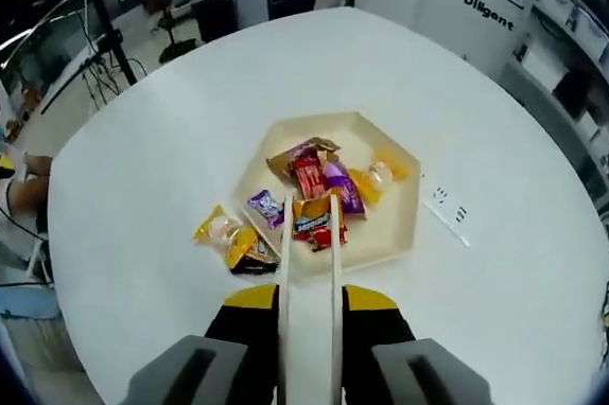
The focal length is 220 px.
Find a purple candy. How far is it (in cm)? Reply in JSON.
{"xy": [336, 175], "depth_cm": 24.3}
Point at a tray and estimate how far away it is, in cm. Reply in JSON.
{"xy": [376, 239], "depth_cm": 23.1}
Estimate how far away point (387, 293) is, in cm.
20.9
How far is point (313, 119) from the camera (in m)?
0.287
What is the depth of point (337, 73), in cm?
40.0
